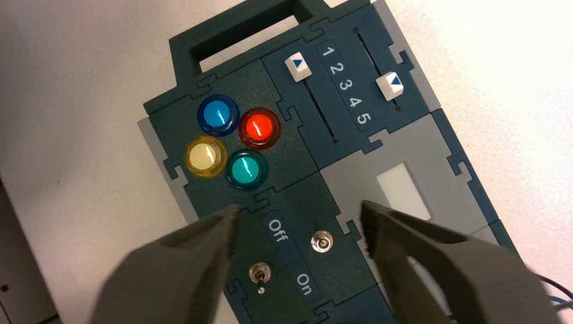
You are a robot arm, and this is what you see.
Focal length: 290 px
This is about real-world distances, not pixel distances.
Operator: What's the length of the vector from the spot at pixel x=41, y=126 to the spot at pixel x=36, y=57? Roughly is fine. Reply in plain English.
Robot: Measured point to point, the spot at pixel x=41, y=126 and the spot at pixel x=36, y=57 are 8 cm apart.
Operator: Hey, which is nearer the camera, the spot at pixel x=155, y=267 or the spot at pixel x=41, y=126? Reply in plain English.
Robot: From the camera's viewpoint, the closer of the spot at pixel x=155, y=267 and the spot at pixel x=41, y=126 is the spot at pixel x=155, y=267.
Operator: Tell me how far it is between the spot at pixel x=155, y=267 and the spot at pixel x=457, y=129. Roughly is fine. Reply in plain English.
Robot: Measured point to point, the spot at pixel x=155, y=267 and the spot at pixel x=457, y=129 are 32 cm apart.
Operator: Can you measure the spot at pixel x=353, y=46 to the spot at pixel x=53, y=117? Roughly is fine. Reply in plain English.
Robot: Between the spot at pixel x=353, y=46 and the spot at pixel x=53, y=117, the distance is 32 cm.
